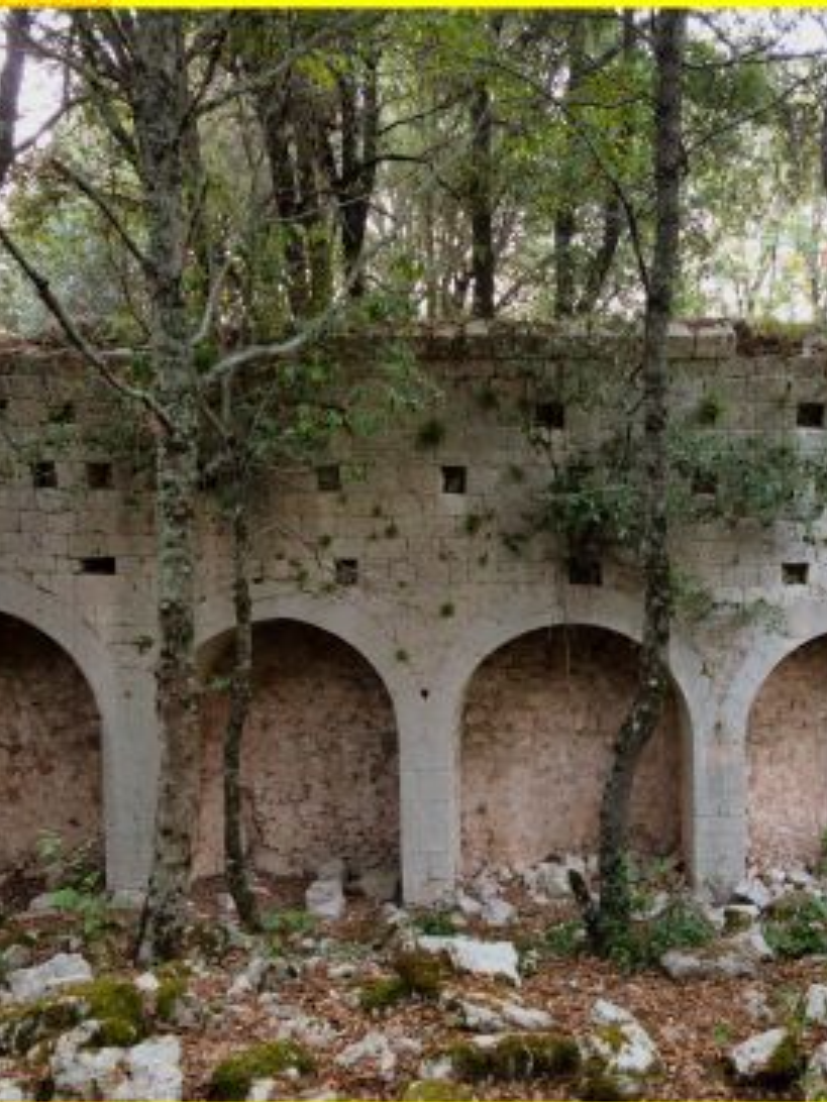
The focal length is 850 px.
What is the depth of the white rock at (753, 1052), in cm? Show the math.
Edges: (729, 1066), (788, 1034)
True size ≈ 33.0 cm
Size in the image = √((788 − 729)² + (1066 − 1034)²) = 67 px
Distance from the camera = focal length × true size ÷ size in the image = 850 × 33.0 ÷ 67 = 418.7 cm
